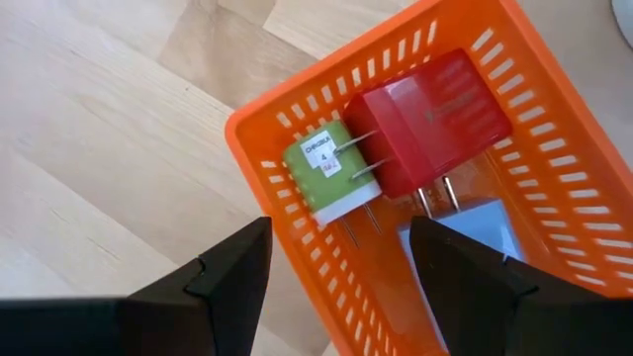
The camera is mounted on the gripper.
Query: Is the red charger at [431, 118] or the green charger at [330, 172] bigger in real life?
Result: the red charger
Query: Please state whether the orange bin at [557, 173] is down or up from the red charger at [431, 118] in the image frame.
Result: down
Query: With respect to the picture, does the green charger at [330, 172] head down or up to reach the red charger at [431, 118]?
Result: up
